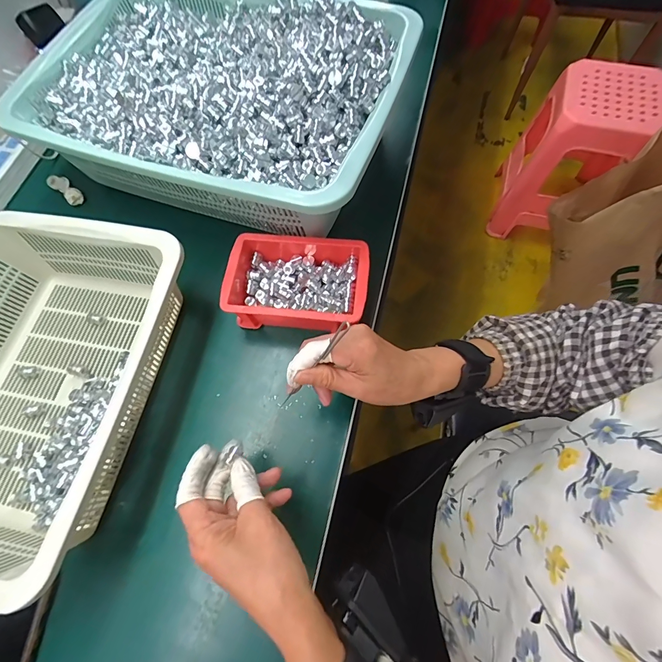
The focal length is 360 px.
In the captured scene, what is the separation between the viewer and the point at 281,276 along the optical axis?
1.376 ft

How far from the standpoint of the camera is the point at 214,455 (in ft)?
0.94

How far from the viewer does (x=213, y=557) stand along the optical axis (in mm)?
235

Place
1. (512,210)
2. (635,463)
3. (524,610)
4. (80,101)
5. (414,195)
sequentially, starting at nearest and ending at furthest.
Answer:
(635,463) → (524,610) → (80,101) → (512,210) → (414,195)

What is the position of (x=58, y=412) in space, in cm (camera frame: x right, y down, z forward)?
(-29.1, 8.7, 38.0)

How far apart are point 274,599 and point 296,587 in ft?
0.05

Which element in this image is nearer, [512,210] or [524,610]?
[524,610]

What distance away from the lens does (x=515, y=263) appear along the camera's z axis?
134.8cm

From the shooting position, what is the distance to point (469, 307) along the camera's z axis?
131.6 centimetres

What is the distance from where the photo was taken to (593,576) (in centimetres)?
21.4

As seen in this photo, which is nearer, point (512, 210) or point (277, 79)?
point (277, 79)

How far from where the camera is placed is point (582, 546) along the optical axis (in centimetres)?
22.7

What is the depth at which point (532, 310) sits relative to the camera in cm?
130.3

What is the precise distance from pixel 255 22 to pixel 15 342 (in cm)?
50.9

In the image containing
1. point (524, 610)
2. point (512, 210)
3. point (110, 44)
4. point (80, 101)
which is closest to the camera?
point (524, 610)

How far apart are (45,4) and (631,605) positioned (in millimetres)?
955

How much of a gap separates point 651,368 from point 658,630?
0.625 ft

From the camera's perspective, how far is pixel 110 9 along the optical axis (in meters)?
0.49

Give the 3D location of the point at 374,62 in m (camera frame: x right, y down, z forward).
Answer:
(0.047, -0.291, 0.386)

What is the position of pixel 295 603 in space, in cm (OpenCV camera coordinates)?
(-2.3, 17.3, 22.5)

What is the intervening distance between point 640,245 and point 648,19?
2.962 feet

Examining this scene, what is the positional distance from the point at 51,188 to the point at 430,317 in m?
1.05

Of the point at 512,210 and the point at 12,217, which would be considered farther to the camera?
the point at 512,210
